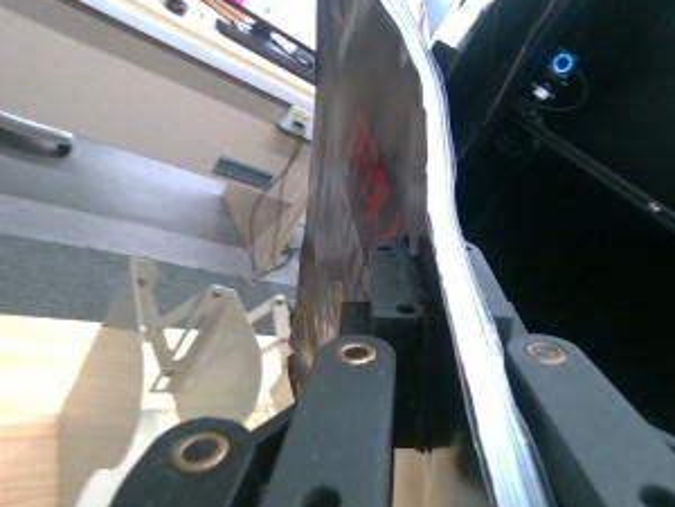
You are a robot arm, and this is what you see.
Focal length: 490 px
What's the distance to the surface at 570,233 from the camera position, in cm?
140.7 cm
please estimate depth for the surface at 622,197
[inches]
50.5 in
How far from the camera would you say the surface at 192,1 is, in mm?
1646 mm
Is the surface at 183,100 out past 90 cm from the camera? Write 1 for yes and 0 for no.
1
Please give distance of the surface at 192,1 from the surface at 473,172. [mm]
1108 mm
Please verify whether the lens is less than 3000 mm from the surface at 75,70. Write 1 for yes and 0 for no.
1
